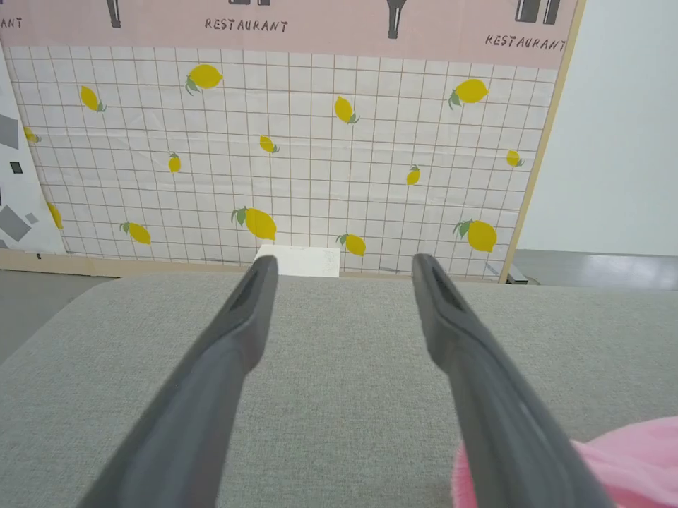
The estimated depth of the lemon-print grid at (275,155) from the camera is 32.3in.
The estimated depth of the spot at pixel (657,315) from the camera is 15.1in.
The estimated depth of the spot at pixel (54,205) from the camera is 35.3in.
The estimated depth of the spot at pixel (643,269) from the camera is 45.6in.
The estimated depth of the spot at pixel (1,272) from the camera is 40.1in.
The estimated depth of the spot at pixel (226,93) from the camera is 29.6in.
